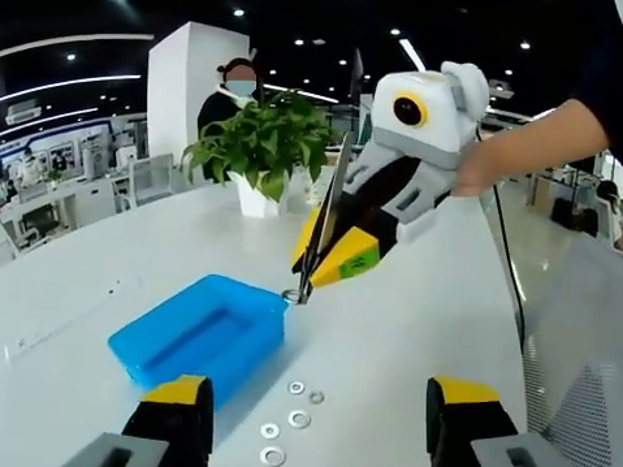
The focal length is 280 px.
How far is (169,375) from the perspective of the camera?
22.5cm

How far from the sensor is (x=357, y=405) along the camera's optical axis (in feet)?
0.68

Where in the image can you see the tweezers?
(325, 204)

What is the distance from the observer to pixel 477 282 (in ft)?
1.31

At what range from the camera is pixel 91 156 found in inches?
90.20

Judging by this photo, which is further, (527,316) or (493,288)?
(493,288)

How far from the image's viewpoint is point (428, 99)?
0.15 metres

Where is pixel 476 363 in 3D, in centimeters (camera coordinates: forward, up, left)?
(23.7, -13.9, -18.2)

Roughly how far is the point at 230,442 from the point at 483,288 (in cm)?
42.0

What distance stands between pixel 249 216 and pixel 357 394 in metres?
0.60

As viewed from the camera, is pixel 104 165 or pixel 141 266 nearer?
pixel 141 266

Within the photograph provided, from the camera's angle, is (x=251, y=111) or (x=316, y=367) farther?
(x=251, y=111)

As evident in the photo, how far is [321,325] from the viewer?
0.32 m

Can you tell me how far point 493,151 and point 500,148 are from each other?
11mm

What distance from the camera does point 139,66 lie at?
3.38 meters

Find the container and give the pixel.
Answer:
(202, 336)

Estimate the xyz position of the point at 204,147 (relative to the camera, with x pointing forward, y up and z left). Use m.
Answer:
(0.616, 0.214, 0.260)

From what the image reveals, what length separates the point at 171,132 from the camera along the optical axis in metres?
2.83

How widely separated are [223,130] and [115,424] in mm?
695
